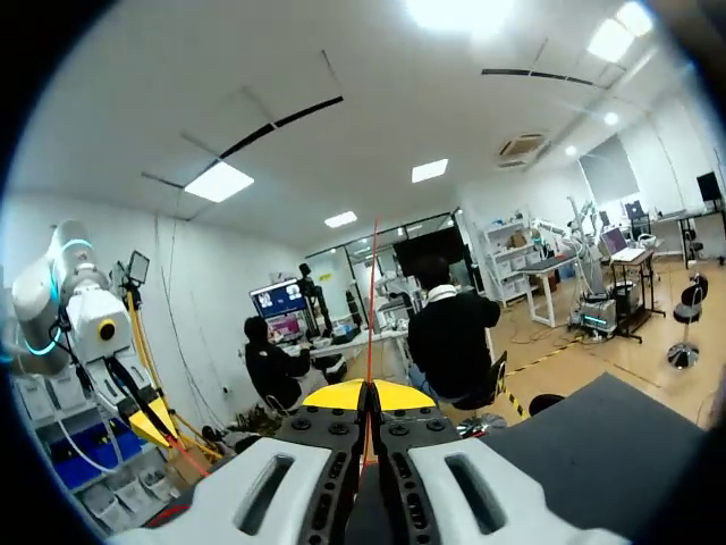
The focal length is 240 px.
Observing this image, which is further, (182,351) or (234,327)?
(234,327)

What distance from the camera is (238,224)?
3.30 metres

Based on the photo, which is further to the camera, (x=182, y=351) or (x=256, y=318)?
(x=182, y=351)

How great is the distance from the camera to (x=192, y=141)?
4.144ft

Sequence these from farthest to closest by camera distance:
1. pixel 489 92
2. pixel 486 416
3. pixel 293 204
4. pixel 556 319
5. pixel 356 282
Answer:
pixel 356 282 → pixel 293 204 → pixel 556 319 → pixel 489 92 → pixel 486 416

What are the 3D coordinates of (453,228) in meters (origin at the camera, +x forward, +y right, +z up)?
(2.050, 0.761, 0.446)

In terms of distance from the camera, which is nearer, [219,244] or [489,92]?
[489,92]

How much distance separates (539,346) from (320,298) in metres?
2.98

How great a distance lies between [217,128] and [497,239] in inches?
182.57

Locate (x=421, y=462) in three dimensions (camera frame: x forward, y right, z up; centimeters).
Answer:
(4.4, 1.3, -4.5)

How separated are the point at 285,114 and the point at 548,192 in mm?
5222

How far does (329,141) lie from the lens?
2.09 metres

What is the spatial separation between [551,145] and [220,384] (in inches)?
243.83

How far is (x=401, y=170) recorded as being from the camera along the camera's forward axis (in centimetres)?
327.6

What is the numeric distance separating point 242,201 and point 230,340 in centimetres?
183.1

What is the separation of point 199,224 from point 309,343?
2319mm

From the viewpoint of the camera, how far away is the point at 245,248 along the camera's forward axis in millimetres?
3730

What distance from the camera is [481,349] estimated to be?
1143mm

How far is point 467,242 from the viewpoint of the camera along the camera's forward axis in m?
5.82

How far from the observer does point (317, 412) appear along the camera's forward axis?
70 mm

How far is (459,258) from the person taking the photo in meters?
2.13

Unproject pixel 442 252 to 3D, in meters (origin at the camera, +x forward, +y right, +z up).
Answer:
(2.126, 0.678, 0.233)

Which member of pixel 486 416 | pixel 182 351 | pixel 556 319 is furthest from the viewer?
pixel 556 319
